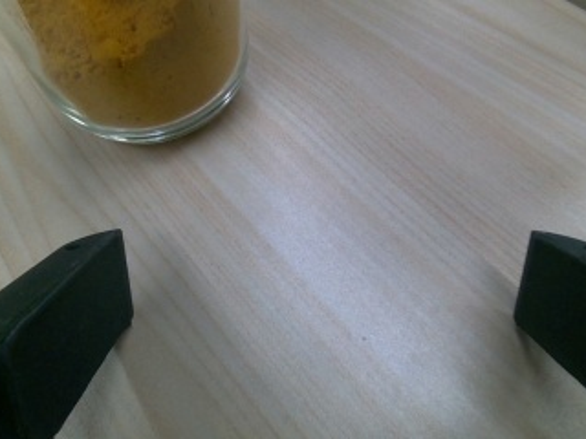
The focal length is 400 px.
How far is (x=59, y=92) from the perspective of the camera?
7.9cm

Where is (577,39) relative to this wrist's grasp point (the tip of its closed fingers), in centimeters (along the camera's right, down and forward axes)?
(7.8, -6.0, 0.6)

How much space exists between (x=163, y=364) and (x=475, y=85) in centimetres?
10.3

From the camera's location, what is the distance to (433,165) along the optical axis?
3.74 inches

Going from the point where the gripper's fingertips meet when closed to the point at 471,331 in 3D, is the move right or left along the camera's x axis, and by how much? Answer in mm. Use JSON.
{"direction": "right", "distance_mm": 27}

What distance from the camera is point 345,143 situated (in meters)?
0.10

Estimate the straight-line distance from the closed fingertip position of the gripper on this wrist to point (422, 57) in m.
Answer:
0.06

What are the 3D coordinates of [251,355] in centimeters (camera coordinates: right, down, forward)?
(-0.8, 2.5, 7.3)

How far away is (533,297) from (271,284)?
0.05 metres

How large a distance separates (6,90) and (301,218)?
85 millimetres

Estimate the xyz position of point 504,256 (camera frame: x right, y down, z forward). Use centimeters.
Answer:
(4.5, 0.8, 8.5)

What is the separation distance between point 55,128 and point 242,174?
0.159 ft

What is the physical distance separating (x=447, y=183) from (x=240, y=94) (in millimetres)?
56

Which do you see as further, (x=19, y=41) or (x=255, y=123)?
(x=255, y=123)

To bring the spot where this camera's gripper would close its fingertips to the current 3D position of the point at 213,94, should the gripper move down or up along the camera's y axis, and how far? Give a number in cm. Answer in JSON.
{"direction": "up", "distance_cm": 3.4}

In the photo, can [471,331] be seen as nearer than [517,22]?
Yes

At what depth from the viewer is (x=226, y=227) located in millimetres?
85

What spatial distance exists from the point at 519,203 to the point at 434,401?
4.9 cm

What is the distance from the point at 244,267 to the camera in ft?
0.27

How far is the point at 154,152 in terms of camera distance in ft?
0.31

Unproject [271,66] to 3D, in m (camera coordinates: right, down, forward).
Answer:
(-0.006, -0.042, 0.109)

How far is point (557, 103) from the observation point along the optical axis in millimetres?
106

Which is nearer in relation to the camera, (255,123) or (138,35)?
(138,35)

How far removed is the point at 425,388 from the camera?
7.2cm

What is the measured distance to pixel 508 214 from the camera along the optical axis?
0.09 metres
